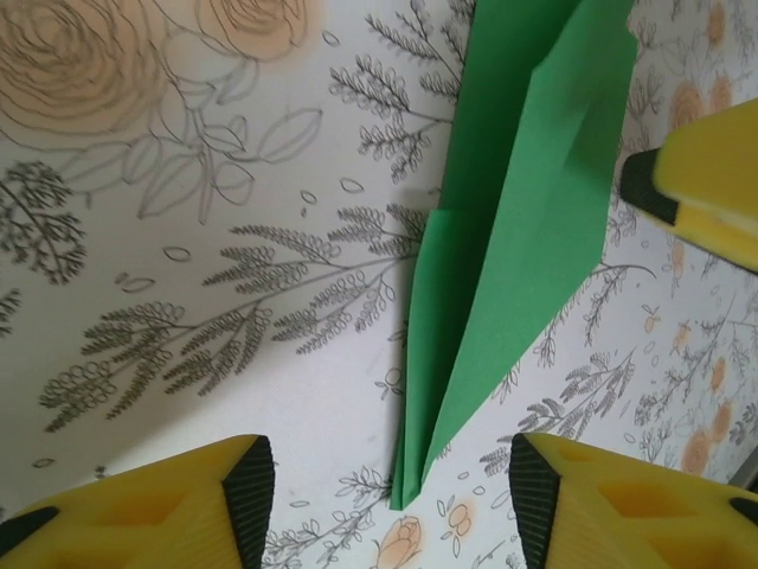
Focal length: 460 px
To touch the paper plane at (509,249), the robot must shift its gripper 3.7 cm right, 1.9 cm up and 6.4 cm forward.
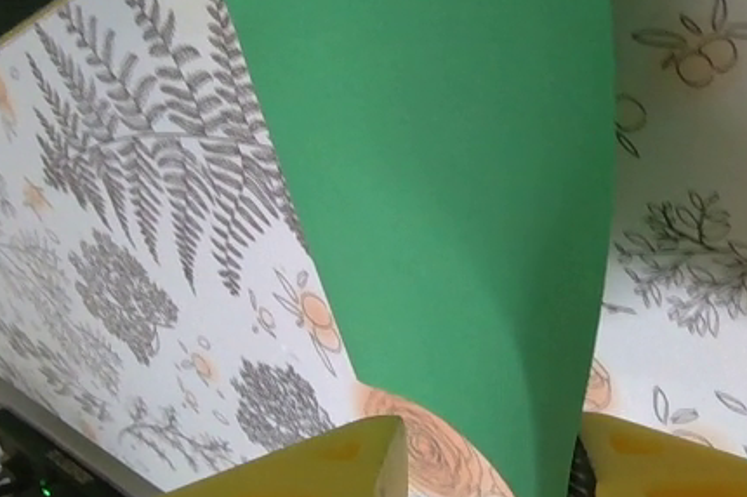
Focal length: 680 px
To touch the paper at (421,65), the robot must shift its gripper 1.0 cm left, 4.0 cm up and 4.8 cm forward.
